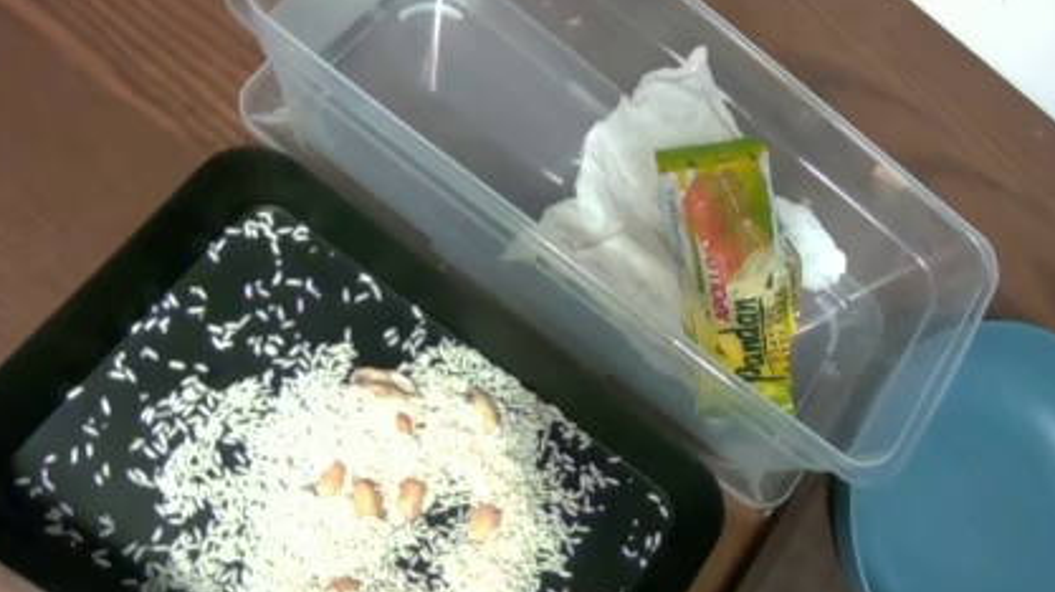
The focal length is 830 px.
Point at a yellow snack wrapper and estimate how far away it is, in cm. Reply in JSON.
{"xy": [737, 279], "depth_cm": 39.8}
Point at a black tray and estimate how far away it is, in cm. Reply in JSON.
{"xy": [18, 423], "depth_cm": 33.0}
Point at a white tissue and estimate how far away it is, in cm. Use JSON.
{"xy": [608, 228], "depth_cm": 40.5}
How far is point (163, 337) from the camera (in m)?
0.356
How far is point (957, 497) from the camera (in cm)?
45.2
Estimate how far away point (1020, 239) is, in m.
0.510
